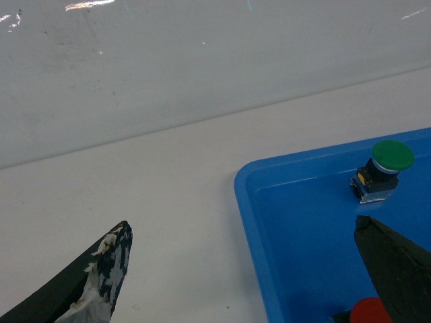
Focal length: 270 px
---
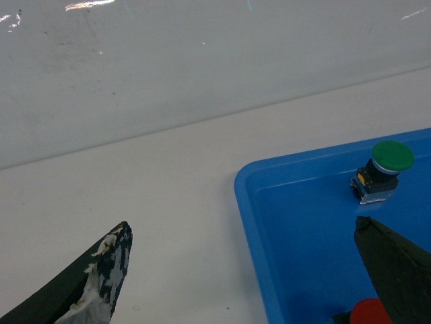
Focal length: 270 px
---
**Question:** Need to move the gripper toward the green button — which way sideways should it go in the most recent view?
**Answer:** right

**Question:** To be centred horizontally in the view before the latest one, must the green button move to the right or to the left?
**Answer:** left

